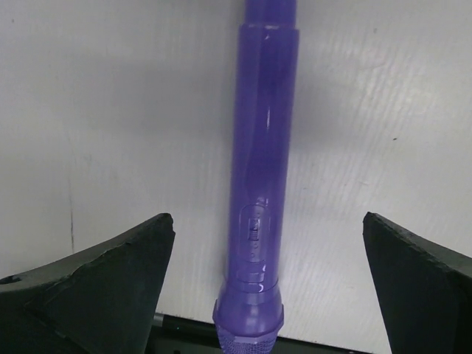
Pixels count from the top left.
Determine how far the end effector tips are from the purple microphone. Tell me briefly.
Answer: 91 mm in a straight line.
